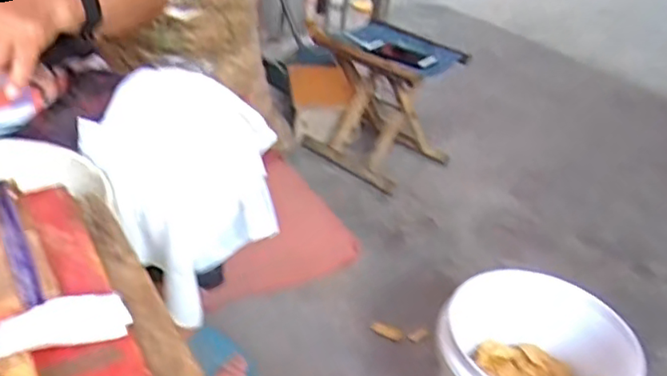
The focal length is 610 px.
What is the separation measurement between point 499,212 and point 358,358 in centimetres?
57.3

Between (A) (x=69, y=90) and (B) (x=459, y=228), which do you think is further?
(B) (x=459, y=228)

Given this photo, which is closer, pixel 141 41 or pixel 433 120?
pixel 141 41

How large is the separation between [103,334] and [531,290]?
70.4 centimetres

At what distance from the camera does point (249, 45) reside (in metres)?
1.404

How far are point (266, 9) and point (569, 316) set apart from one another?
1243 mm

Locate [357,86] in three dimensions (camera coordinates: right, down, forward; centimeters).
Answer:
(5.7, -24.3, 146.5)

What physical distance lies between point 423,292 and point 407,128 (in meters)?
0.457

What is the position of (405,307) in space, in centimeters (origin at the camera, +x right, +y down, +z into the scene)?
(13.8, 22.9, 116.8)

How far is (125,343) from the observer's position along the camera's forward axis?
1.418 ft

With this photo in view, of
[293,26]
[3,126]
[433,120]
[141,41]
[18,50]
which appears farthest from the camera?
[293,26]

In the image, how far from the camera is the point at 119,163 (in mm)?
743

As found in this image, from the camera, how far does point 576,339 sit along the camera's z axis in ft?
2.986

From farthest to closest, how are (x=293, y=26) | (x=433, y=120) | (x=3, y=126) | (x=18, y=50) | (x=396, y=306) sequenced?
(x=293, y=26), (x=433, y=120), (x=396, y=306), (x=3, y=126), (x=18, y=50)

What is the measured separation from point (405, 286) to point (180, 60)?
0.661m

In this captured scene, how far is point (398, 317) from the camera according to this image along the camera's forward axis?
112.4 cm

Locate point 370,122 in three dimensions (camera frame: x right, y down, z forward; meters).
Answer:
(0.098, -0.172, 1.611)

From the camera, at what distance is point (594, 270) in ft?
4.281

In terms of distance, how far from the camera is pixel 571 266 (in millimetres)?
1337

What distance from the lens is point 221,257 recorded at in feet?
2.630

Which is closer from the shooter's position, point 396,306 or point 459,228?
point 396,306

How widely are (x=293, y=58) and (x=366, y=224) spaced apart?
0.719 m

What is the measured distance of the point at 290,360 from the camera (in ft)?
3.243
